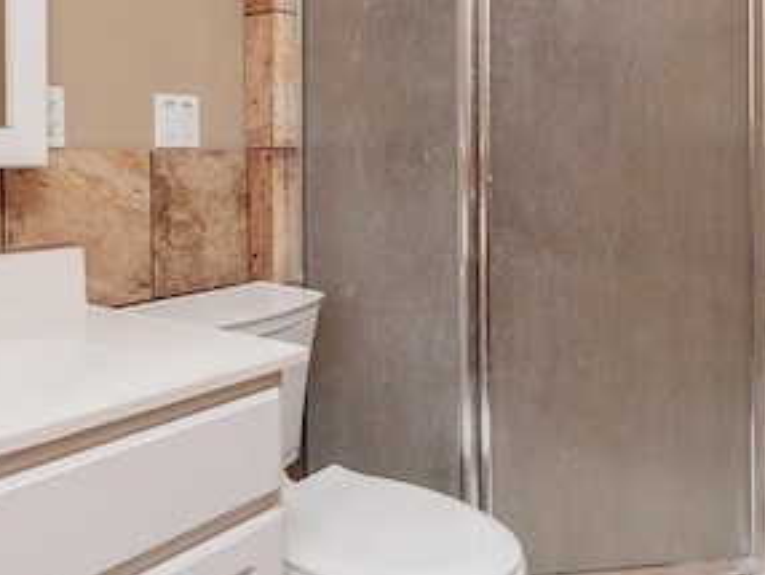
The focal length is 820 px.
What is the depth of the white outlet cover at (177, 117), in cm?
179.3
